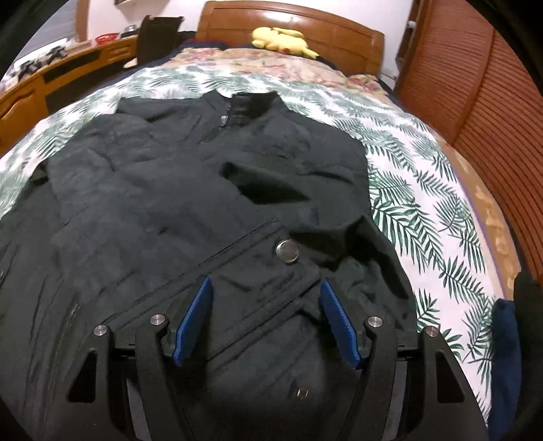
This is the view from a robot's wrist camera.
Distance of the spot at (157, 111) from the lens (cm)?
30 centimeters

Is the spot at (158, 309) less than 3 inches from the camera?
Nope

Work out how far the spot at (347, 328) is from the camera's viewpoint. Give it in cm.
7 centimeters

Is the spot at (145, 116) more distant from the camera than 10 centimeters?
Yep

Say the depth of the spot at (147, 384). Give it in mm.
40 millimeters

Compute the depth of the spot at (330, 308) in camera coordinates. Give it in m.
0.09 meters

